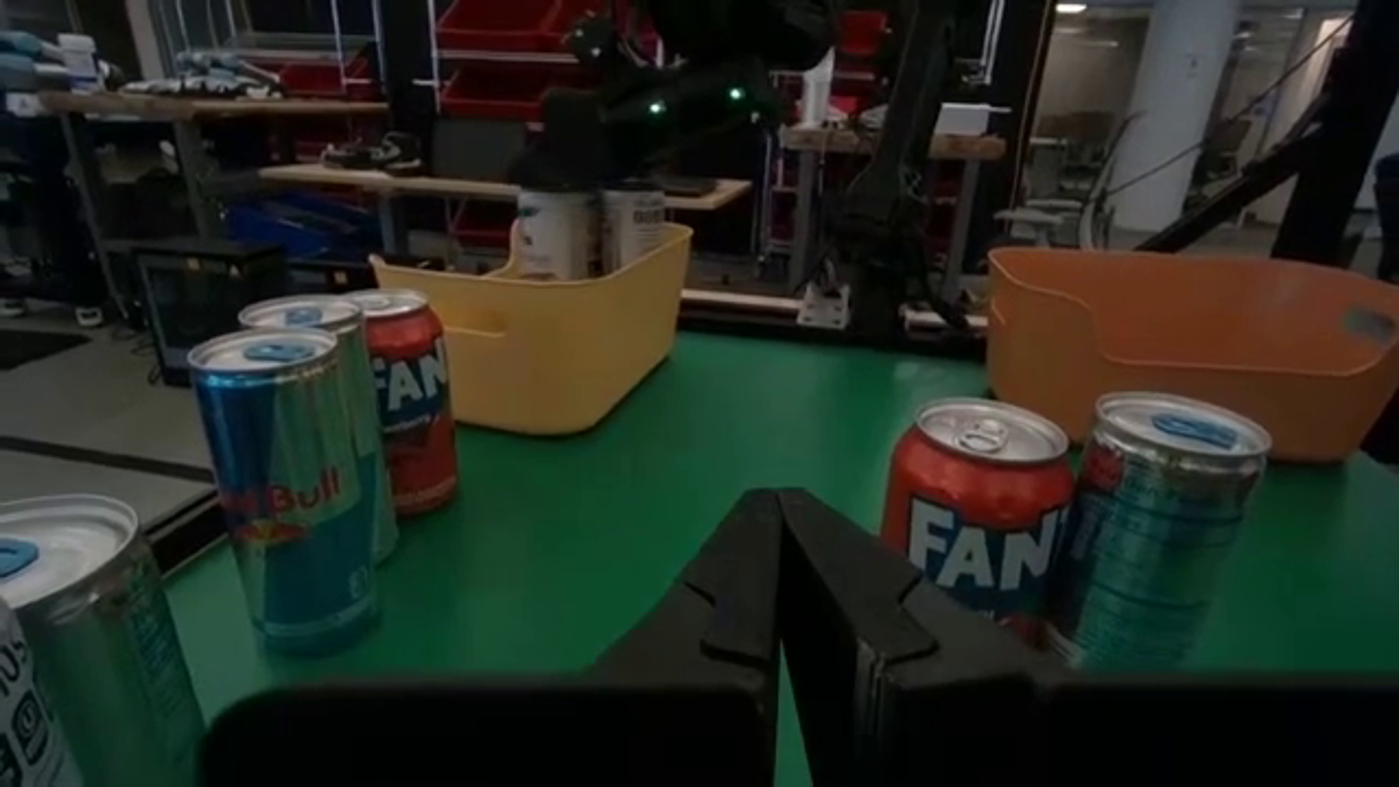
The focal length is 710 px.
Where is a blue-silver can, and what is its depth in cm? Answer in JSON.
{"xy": [294, 477], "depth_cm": 27.9}
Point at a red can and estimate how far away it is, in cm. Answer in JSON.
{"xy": [978, 499], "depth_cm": 24.5}
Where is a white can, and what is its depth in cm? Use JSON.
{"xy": [560, 217], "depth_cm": 58.5}
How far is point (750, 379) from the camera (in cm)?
64.6
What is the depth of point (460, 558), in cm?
38.1
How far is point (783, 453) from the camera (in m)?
0.51
